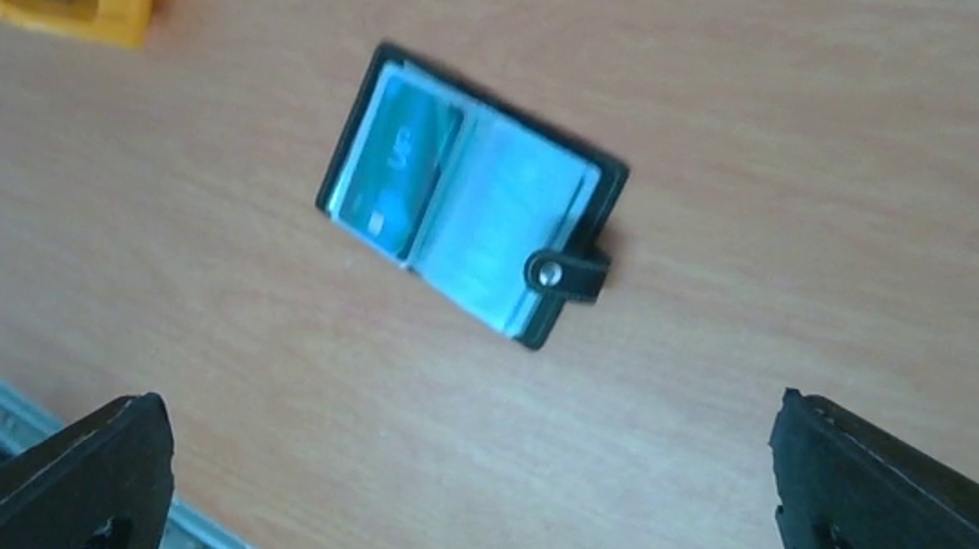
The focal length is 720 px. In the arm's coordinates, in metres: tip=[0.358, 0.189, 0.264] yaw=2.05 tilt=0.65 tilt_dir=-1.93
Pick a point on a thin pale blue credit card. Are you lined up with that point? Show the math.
Thin pale blue credit card: pixel (408, 140)
Where the gripper would land, going straight down: (729, 265)
Error right in the picture ≈ -0.159 m
Error up in the picture ≈ 0.059 m
Picture right, in the arm's axes = (cos(yaw), sin(yaw)) = (cos(2.05), sin(2.05)) = (-0.461, 0.887)
Picture up, in the arm's axes = (-sin(yaw), cos(yaw)) = (-0.887, -0.461)
Move = error right × picture right + error up × picture up = -0.159 × (-0.461, 0.887) + 0.059 × (-0.887, -0.461) = (0.021, -0.168) m
Target = tip + move = (0.358, 0.189) + (0.021, -0.168) = (0.379, 0.021) m
Distance to move = √(0.021² + (-0.168)²) = 0.169 m
Lined up (within 0.02 m)? 0.169 ≥ 0.02, so no
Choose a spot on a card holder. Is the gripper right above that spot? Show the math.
Card holder: pixel (477, 195)
Where the gripper would land, going straight down: (729, 265)
Error right in the picture ≈ -0.119 m
Error up in the picture ≈ 0.030 m
Picture right, in the arm's axes = (cos(yaw), sin(yaw)) = (cos(2.05), sin(2.05)) = (-0.461, 0.887)
Picture up, in the arm's axes = (-sin(yaw), cos(yaw)) = (-0.887, -0.461)
Move = error right × picture right + error up × picture up = -0.119 × (-0.461, 0.887) + 0.030 × (-0.887, -0.461) = (0.028, -0.119) m
Target = tip + move = (0.358, 0.189) + (0.028, -0.119) = (0.386, 0.070) m
Distance to move = √(0.028² + (-0.119)²) = 0.122 m
Lined up (within 0.02 m)? 0.122 ≥ 0.02, so no
